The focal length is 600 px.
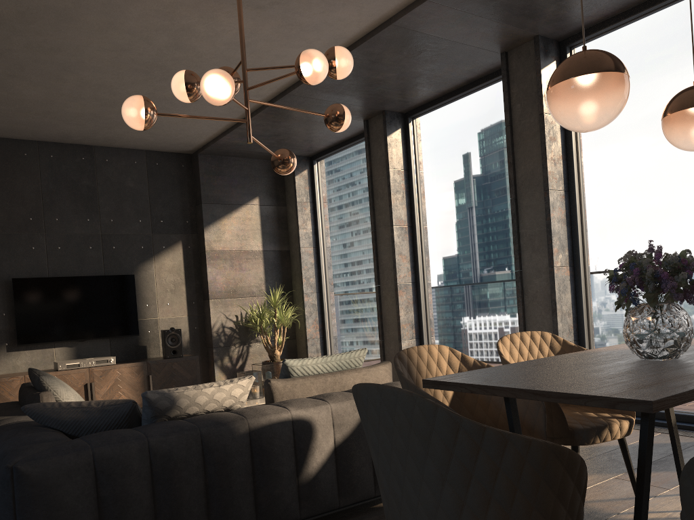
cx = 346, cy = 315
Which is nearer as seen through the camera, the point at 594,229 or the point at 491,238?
the point at 594,229

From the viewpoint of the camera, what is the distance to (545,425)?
2.33 meters

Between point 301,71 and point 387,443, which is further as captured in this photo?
point 301,71

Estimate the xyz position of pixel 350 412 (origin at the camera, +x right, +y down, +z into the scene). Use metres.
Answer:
(0.02, 0.46, 2.84)

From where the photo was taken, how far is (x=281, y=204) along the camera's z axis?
316 inches

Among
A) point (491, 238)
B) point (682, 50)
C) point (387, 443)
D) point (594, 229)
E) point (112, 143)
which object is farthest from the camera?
point (112, 143)

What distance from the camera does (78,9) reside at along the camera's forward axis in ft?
12.7

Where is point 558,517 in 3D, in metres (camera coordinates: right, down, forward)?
(0.50, 0.48, 1.41)

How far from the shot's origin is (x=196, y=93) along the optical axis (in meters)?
3.62

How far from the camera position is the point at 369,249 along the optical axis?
23.2ft

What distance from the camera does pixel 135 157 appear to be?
7.14 m

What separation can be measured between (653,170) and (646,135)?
27 cm

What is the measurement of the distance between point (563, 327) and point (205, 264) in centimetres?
448

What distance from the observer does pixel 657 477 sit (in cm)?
316

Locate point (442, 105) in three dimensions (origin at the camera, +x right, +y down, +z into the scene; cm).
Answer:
(95, -208, 595)

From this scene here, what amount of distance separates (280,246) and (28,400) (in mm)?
5065

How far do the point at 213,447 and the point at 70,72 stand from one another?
385 cm

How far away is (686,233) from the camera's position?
4131 mm

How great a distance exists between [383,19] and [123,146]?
3.96 meters

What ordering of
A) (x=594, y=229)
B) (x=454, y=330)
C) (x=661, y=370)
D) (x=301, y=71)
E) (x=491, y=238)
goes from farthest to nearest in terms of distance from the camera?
(x=454, y=330) > (x=491, y=238) > (x=594, y=229) > (x=301, y=71) > (x=661, y=370)

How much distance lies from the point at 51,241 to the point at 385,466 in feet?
20.4

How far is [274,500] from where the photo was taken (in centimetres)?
258

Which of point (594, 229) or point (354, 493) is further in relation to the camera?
point (594, 229)
